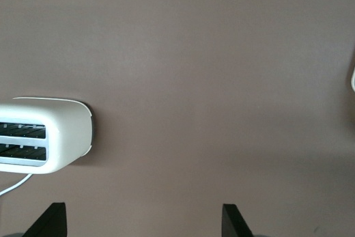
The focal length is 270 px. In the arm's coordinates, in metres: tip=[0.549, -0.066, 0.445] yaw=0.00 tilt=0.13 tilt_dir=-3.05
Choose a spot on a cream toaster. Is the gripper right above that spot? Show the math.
Cream toaster: at (23, 136)
Going straight down, the gripper lands at: (180, 127)
Gap right in the image ≈ -0.301 m
Gap up in the image ≈ 0.000 m
Image right, in the arm's axes = (cos(yaw), sin(yaw)) = (cos(0.00), sin(0.00)) = (1.000, 0.000)
Image up, in the arm's axes = (-sin(yaw), cos(yaw)) = (0.000, 1.000)
Move = gap right × image right + gap up × image up = -0.301 × (1.000, 0.000) + 0.000 × (0.000, 1.000) = (-0.301, 0.000) m
Goal = tip + move = (0.549, -0.066) + (-0.301, 0.000) = (0.248, -0.066) m
Length of the move = √((-0.301)² + 0.000²) = 0.301 m
Lined up (within 0.02 m)? 0.301 ≥ 0.02, so no
